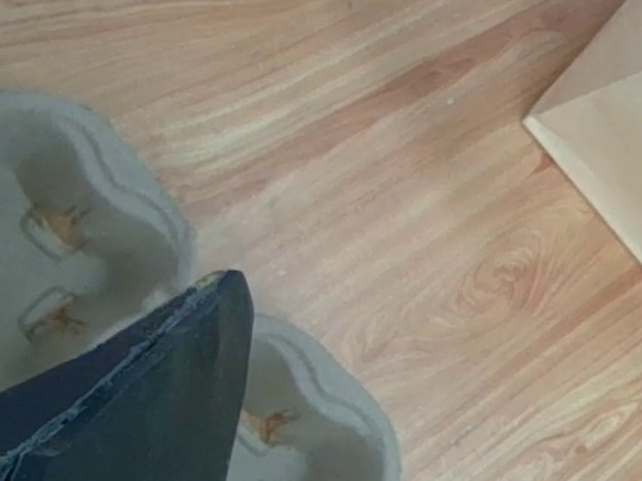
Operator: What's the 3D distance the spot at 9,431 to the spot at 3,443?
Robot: 0.003 m.
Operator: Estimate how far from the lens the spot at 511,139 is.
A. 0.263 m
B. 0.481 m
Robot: B.
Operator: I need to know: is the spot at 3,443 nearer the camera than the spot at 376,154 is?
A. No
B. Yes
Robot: B.
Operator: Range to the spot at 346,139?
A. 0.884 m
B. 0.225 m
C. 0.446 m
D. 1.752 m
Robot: C.
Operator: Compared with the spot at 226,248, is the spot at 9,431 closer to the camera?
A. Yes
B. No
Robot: A.
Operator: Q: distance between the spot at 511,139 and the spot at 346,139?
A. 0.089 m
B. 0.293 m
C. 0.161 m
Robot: A.
